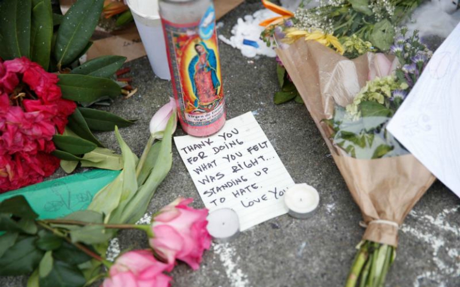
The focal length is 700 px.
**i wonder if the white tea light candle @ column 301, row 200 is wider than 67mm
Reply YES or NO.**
NO.

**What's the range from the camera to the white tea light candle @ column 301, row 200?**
754mm.

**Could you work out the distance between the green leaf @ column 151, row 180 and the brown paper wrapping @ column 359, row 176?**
225mm.

